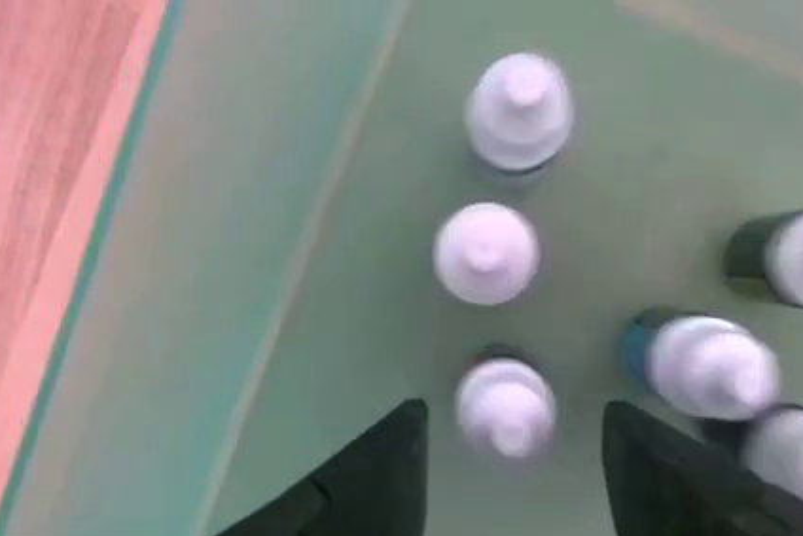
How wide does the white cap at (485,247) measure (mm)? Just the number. 18
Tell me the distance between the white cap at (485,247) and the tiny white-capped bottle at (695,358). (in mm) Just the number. 41
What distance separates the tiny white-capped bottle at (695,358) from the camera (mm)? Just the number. 104
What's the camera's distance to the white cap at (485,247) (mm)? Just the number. 100
